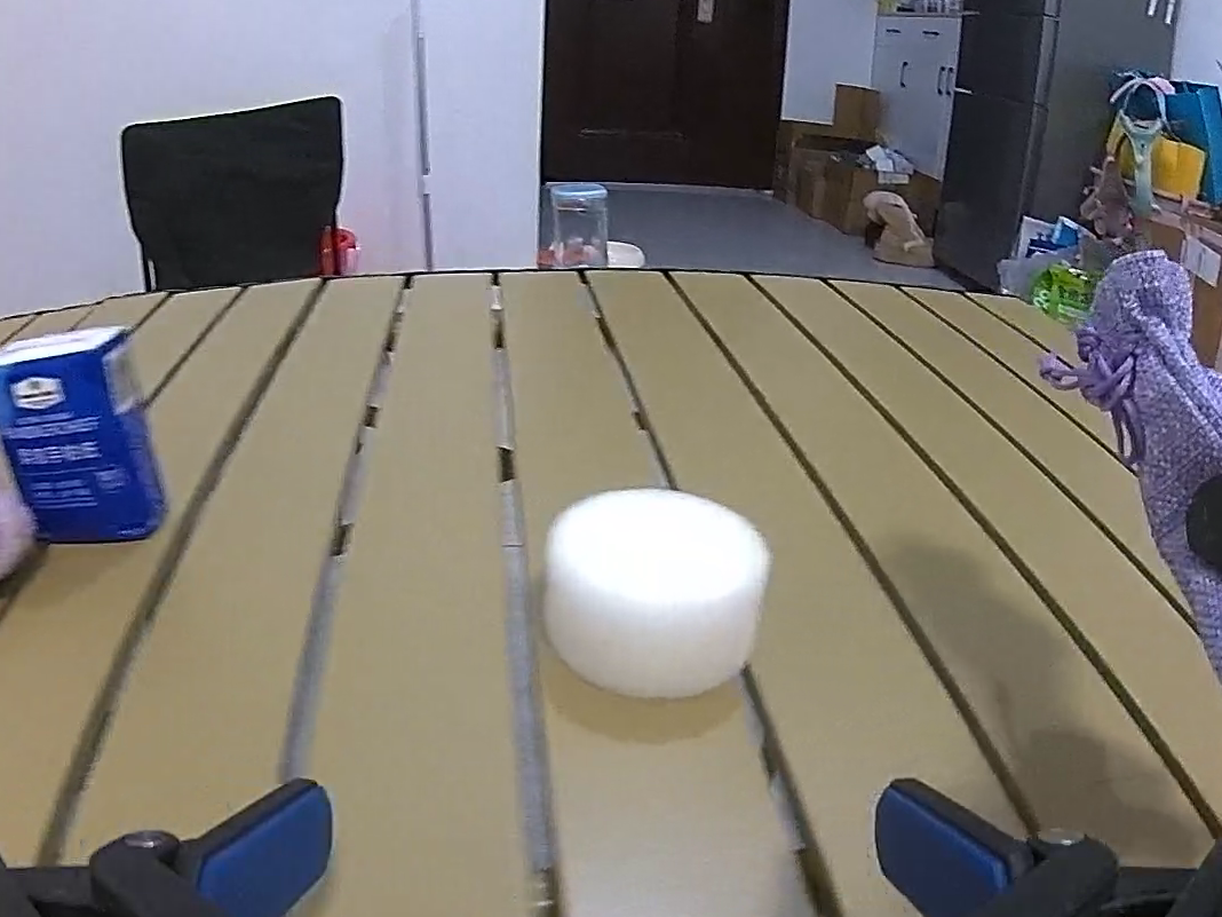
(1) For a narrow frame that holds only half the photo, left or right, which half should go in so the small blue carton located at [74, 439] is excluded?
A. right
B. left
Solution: A
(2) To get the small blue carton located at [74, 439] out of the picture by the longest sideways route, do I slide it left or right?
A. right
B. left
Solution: A
